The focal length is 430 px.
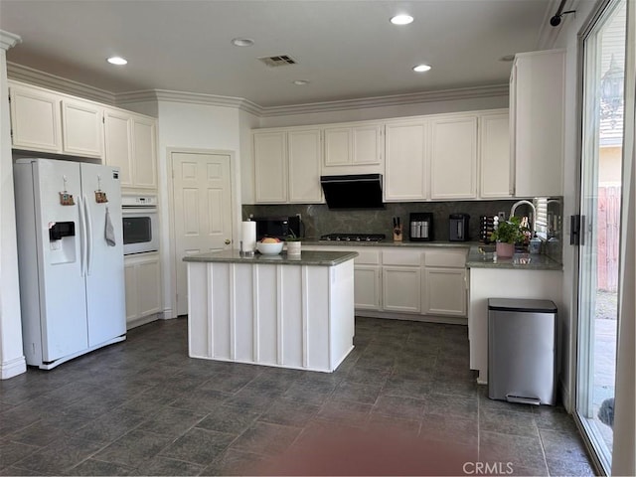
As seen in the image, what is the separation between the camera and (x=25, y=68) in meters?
4.16

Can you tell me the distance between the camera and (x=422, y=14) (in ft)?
10.3

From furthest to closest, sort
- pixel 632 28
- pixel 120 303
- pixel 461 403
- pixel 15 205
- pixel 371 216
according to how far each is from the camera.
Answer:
pixel 371 216 > pixel 120 303 > pixel 15 205 > pixel 461 403 > pixel 632 28

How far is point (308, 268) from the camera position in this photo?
3424 millimetres

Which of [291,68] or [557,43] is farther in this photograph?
[291,68]

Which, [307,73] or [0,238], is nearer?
[0,238]

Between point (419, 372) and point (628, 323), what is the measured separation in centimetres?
225

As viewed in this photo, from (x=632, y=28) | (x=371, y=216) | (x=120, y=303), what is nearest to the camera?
(x=632, y=28)

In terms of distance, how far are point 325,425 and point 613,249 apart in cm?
181

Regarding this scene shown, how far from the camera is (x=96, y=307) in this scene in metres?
3.94

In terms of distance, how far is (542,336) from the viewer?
107 inches

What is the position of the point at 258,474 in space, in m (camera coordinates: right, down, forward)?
(-0.15, 0.60, 1.10)

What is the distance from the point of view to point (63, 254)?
3646 mm

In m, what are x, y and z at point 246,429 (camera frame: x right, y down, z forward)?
(-0.42, 1.14, 2.57)

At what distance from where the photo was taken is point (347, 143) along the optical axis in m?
5.36

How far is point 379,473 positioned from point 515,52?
4.08 m

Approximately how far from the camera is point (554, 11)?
3004 mm

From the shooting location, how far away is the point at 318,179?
219 inches

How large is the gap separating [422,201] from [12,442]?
4347 millimetres

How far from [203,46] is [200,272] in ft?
6.39

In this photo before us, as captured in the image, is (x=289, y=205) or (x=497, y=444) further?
(x=289, y=205)

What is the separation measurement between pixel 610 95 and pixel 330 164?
3.59m

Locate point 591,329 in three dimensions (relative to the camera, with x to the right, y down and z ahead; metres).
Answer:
(1.54, 0.51, 2.43)
